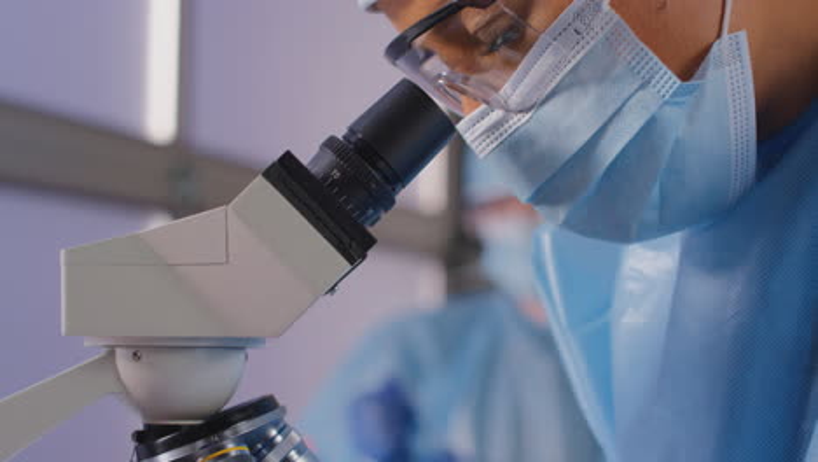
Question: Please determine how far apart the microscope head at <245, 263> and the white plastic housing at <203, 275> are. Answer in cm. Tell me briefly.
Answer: About 2 centimeters, straight-line.

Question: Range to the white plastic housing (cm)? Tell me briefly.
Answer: I'd estimate 54 centimeters.

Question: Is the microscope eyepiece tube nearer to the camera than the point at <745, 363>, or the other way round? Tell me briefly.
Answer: Closer: the microscope eyepiece tube

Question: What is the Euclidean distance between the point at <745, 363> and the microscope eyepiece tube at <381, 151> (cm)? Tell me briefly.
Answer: Approximately 23 centimeters.

